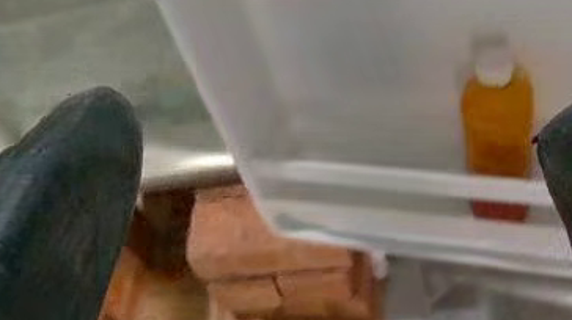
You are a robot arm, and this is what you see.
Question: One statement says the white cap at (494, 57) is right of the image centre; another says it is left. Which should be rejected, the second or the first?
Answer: the second

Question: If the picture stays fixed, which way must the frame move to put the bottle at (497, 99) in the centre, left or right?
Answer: right

